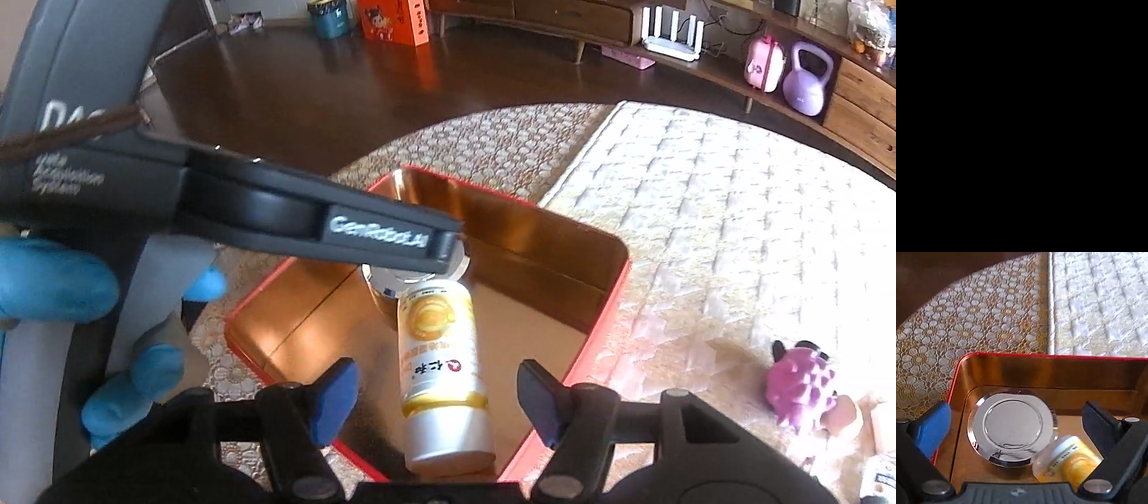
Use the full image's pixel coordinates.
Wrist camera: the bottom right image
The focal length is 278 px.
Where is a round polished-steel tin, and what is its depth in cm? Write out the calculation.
Position in the image: (1013, 428)
Opposite edges: (967, 430), (1056, 430)
Apparent size = 1056 - 967 = 89 px
True size ≈ 7.3 cm
Depth = focal length · true size / apparent size = 278 · 7.3 / 89 = 22.8 cm
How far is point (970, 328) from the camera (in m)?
0.350
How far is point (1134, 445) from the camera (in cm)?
7.6
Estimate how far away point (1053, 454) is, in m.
0.183
